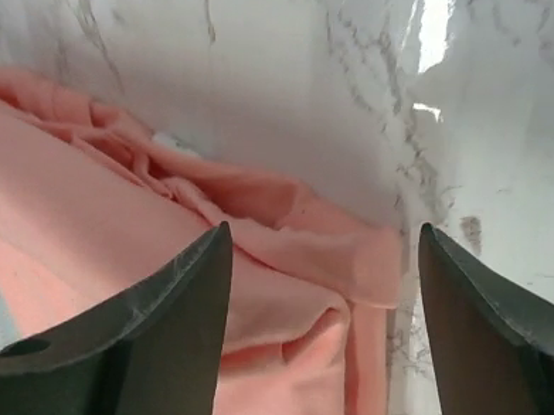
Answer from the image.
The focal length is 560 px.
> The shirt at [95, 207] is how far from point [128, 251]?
about 0.023 m
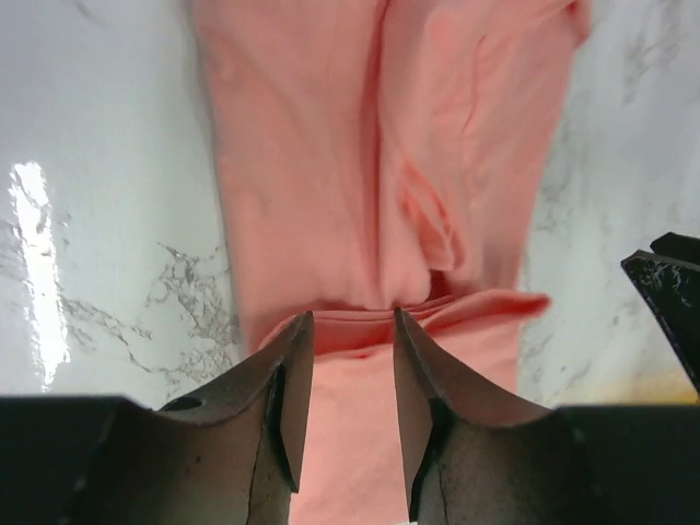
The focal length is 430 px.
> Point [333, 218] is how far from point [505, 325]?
about 0.147 m
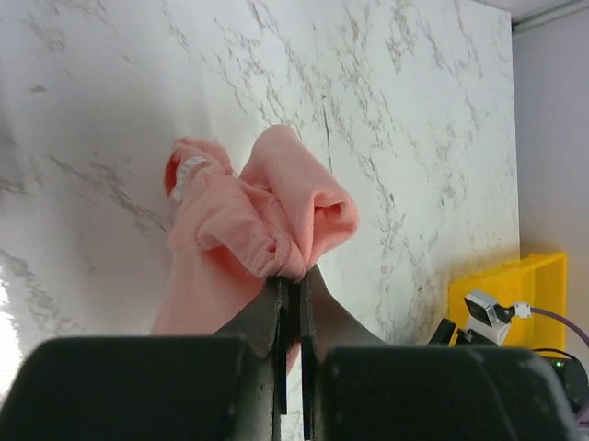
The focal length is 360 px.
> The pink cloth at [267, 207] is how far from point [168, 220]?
about 0.232 m
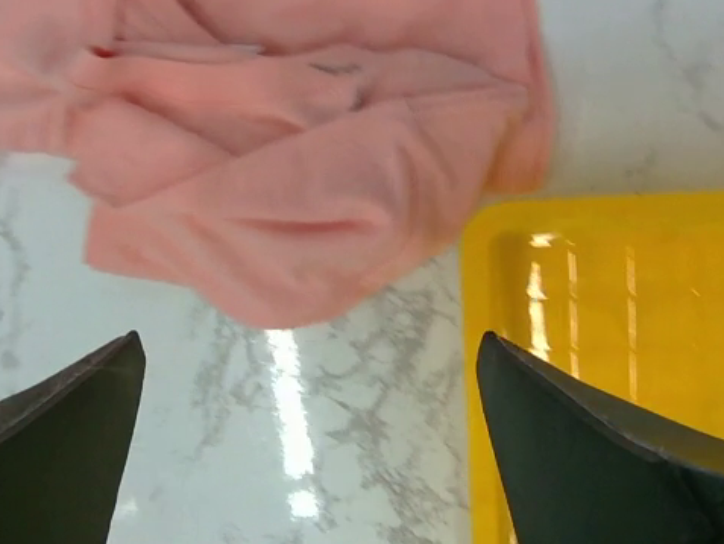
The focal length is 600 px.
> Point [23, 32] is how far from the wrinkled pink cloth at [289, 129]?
about 0.185 m
